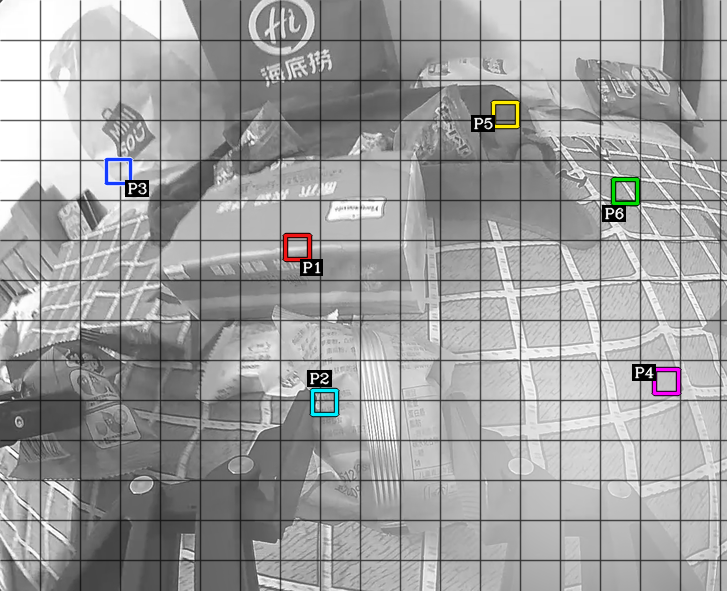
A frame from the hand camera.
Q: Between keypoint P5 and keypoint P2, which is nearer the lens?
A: Keypoint P2, by the look of it.
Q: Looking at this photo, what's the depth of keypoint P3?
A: About 43.1 cm from the camera.
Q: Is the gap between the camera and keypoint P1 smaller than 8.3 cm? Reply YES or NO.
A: NO
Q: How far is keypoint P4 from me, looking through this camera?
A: Keypoint P4 sits about 11.2 cm away.
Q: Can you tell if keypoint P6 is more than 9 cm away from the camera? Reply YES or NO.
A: YES
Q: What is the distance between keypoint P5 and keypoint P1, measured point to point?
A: Roughly 25.6 cm.
